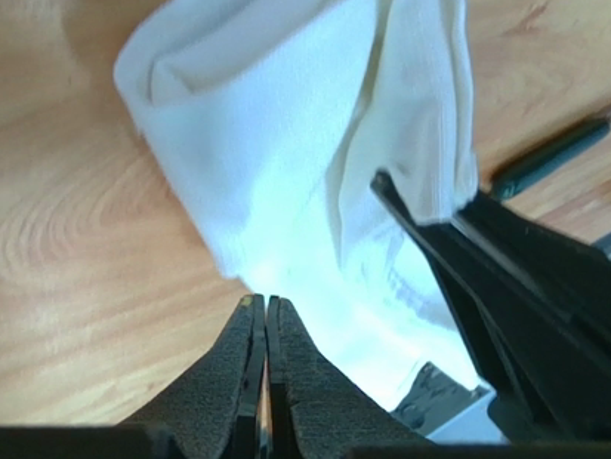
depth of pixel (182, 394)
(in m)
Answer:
0.09 m
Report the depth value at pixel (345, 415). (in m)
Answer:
0.08 m
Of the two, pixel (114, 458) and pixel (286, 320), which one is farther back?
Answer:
pixel (286, 320)
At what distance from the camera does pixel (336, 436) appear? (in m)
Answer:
0.07 m
